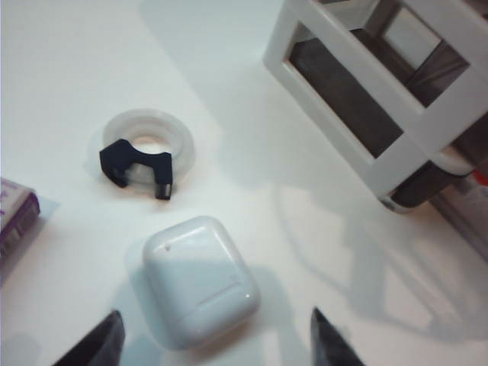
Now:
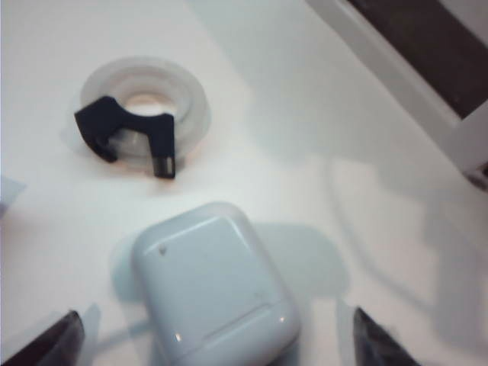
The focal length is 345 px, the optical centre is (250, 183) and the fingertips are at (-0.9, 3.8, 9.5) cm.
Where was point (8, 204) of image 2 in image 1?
[47, 218]
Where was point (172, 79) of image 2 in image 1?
[169, 127]
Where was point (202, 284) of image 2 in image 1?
[195, 270]
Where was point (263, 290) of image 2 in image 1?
[235, 274]
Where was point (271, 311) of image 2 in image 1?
[241, 287]
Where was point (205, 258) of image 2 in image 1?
[196, 254]
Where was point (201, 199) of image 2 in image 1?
[190, 214]
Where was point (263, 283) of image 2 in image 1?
[235, 270]
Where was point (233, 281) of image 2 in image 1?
[215, 269]
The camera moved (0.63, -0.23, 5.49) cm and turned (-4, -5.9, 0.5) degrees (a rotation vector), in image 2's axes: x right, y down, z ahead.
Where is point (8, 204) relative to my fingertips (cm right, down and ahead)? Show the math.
In image 1: (47, 218)
Lens distortion: small
Without the rotation = (47, 218) rotated by (4, 5.9, -0.5) degrees = (93, 194)
Disparity in x = 93 - 8 = 85 px
Pixels from centre = 93 - 250 = -157 px
Depth = (focal length * move right - pixels from centre * move ahead) / disparity = (345 * 0.63 - (-157) * 5.49) / 85 = (217.35 - (-861.93)) / 85 = 1079.28 / 85 = 12.7 cm
Right of the camera = (x - centre x) * depth / focal length = (8 - 250) * 12.7 / 345 = -8.9 cm
Down from the camera = (y - centre y) * depth / focal length = (204 - 183) * 12.7 / 345 = 0.8 cm
Offset = (right, down, depth) - fingertips = (-8.9, 0.8, 12.7) - (-0.9, 3.8, 9.5) = (-8.0, -3.0, 3.2) cm
Between the fingers? no
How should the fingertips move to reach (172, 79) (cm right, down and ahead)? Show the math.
In image 1: (169, 127)
Lens distortion: small
Without the rotation = (169, 127) rotated by (4, 5.9, -0.5) degrees = (204, 104)
Disparity in x = 204 - 172 = 32 px
Pixels from centre = 204 - 250 = -46 px
Depth = (focal length * move right - pixels from centre * move ahead) / disparity = (345 * 0.63 - (-46) * 5.49) / 32 = (217.35 - (-252.54)) / 32 = 469.89 / 32 = 14.7 cm
Right of the camera = (x - centre x) * depth / focal length = (172 - 250) * 14.7 / 345 = -3.3 cm
Down from the camera = (y - centre y) * depth / focal length = (79 - 183) * 14.7 / 345 = -4.4 cm
Offset = (right, down, depth) - fingertips = (-3.3, -4.4, 14.7) - (-0.9, 3.8, 9.5) = (-2.4, -8.2, 5.2) cm
Between the fingers? no
